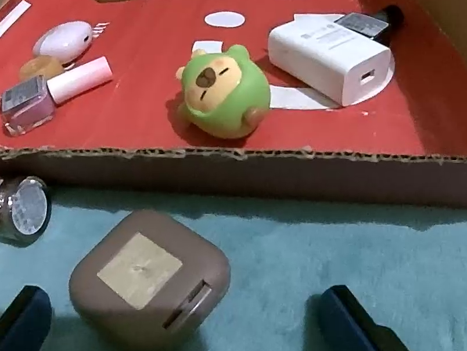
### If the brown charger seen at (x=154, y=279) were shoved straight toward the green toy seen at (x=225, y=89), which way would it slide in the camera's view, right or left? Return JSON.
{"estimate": "right"}

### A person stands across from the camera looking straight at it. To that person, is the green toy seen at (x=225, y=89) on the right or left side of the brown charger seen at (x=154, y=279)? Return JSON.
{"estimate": "left"}

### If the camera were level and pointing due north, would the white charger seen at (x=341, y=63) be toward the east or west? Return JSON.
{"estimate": "east"}

